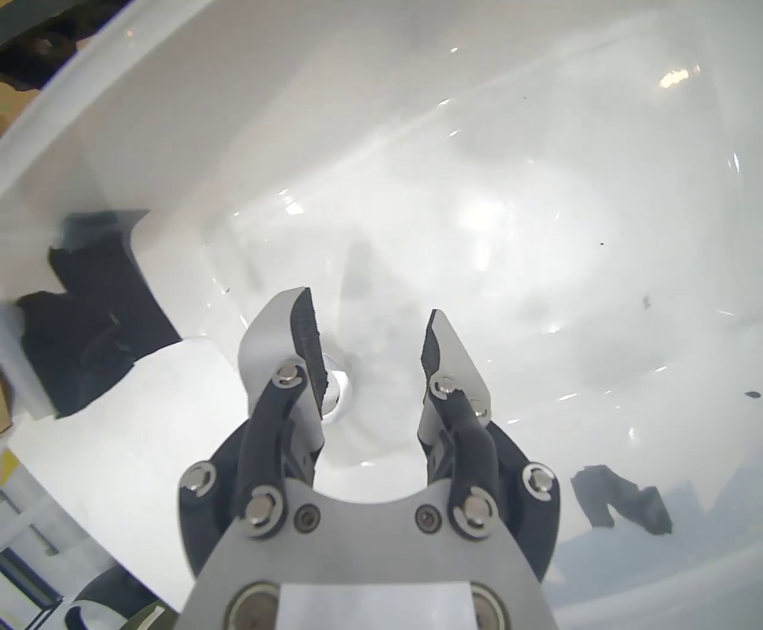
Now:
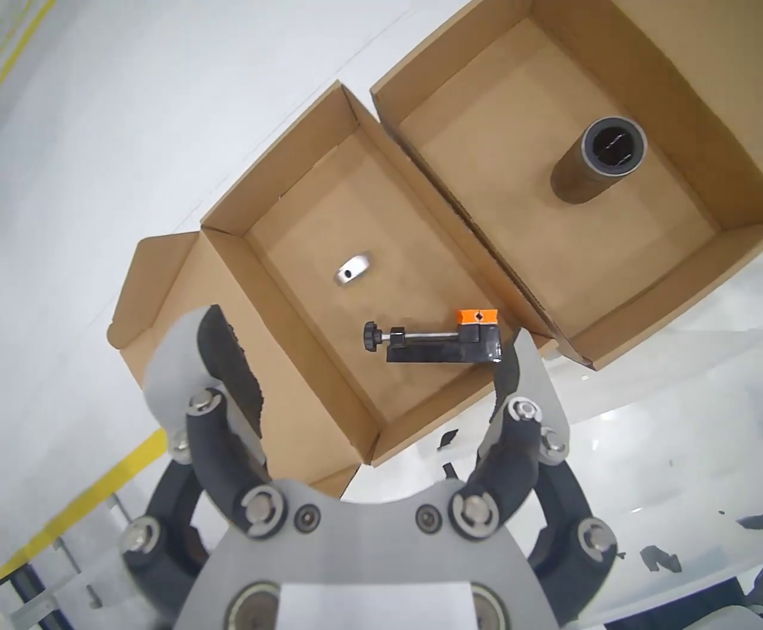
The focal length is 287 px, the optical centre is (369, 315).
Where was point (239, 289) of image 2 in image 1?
out of view
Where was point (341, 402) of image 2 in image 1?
out of view
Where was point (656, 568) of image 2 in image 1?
[605, 524]
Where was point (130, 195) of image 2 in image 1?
out of view
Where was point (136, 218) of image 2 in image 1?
out of view
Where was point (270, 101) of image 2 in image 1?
out of view
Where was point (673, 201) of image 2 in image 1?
out of view
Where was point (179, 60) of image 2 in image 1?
out of view
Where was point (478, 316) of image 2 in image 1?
out of view
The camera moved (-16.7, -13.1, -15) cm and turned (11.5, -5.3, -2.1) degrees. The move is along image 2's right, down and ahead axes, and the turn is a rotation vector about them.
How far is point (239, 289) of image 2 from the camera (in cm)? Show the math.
In image 1: out of view, so can't triangulate
Depth by eye ≈ 30.8 cm
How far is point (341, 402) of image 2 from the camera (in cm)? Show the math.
In image 1: out of view, so can't triangulate
Depth by eye ≈ 31.8 cm
